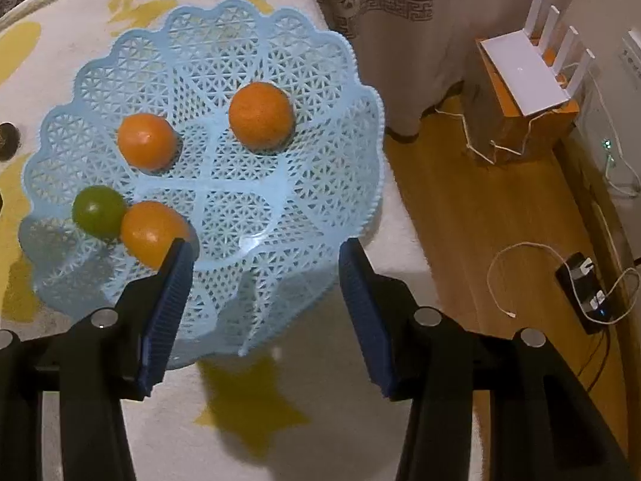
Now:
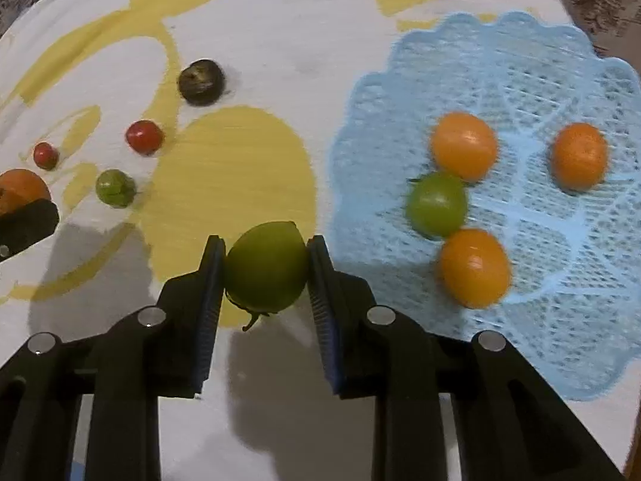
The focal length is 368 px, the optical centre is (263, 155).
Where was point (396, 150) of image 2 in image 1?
[94, 159]
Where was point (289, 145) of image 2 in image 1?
hidden
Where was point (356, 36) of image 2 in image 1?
hidden
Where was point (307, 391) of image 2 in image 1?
hidden
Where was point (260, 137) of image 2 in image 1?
hidden
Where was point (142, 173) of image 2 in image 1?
out of view
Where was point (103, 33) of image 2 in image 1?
out of view
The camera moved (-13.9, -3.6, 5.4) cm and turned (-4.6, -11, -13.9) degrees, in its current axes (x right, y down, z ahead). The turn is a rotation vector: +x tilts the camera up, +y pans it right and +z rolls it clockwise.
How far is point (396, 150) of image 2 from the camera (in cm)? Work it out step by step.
Same point in image 1: (94, 159)
Lens distortion: too large to triangulate
Estimated depth ≈ 19.6 cm
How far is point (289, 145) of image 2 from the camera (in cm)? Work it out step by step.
Same point in image 1: hidden, so can't triangulate
Estimated depth ≈ 24.8 cm
